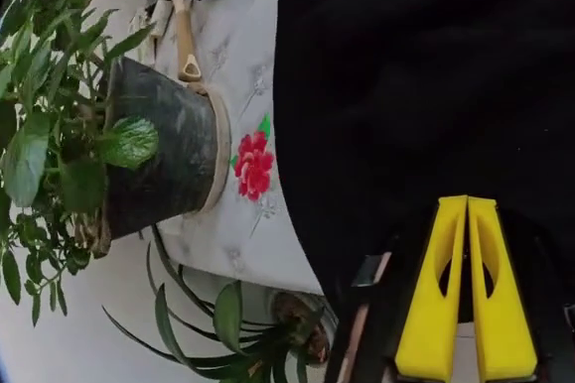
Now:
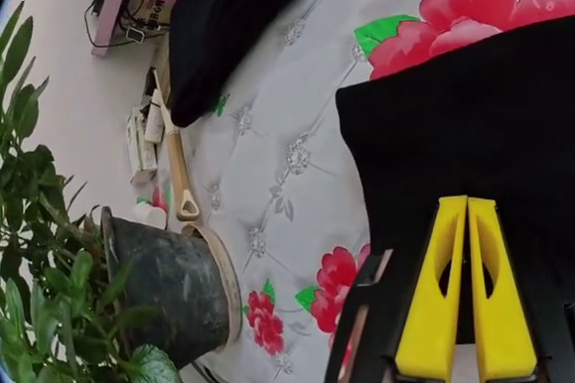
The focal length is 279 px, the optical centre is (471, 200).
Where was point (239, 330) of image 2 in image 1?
[223, 187]
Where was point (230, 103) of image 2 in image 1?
out of view
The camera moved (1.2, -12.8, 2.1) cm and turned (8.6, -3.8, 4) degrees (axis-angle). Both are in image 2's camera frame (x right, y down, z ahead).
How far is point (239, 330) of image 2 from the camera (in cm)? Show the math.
Match in image 1: (223, 187)
Lens distortion: too large to triangulate
Depth by eye ≈ 27.3 cm
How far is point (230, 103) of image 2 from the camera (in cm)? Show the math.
Match in image 1: out of view, so can't triangulate
Depth by eye ≈ 27.1 cm
